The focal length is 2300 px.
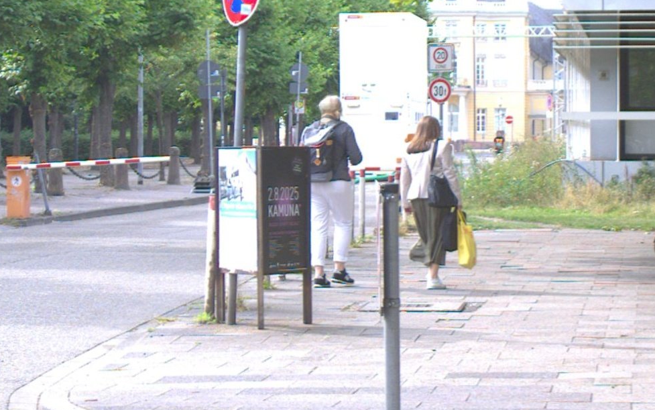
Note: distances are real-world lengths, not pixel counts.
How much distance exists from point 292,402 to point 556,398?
1.34 metres

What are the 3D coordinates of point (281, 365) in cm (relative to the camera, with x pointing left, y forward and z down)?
(28, 1395, 96)

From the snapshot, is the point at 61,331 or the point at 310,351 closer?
the point at 310,351

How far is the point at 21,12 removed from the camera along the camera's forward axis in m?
44.1

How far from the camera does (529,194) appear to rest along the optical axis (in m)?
43.3

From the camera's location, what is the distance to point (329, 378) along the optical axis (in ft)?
43.1

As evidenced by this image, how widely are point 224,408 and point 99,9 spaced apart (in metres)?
36.8

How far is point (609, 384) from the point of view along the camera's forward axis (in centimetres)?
1243

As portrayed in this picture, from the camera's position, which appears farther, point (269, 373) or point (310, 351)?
point (310, 351)

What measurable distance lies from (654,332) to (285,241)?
2.64m

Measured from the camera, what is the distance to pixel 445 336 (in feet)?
51.0

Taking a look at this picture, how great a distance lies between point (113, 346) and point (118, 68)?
4467 centimetres

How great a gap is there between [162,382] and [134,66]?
1859 inches

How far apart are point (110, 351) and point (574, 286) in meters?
6.96

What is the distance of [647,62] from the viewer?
44.1m

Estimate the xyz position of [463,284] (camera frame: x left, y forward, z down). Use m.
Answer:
(-1.21, 20.47, 0.70)

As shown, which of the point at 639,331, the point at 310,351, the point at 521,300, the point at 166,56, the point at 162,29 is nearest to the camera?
the point at 310,351

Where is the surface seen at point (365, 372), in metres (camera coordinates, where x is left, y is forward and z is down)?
(-0.22, 13.40, 0.96)

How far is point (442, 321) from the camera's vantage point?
666 inches

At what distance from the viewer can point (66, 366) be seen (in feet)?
46.4

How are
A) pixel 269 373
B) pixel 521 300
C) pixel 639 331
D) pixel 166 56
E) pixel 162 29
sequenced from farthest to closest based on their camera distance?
pixel 166 56, pixel 162 29, pixel 521 300, pixel 639 331, pixel 269 373

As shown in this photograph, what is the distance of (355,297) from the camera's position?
19553mm
